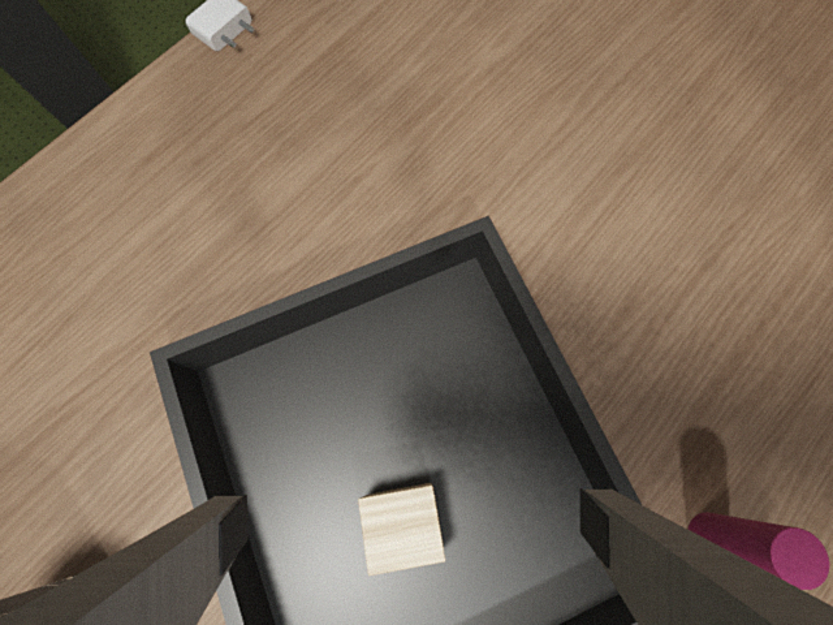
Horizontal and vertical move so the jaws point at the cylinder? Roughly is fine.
You'd go 6 in right and 2 in down.
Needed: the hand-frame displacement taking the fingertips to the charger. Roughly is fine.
Move 6 in left, 10 in up and 10 in forward.
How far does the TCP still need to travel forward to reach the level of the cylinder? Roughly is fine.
Roughly 4 in ahead of the tips.
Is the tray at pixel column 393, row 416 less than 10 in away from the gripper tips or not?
Yes.
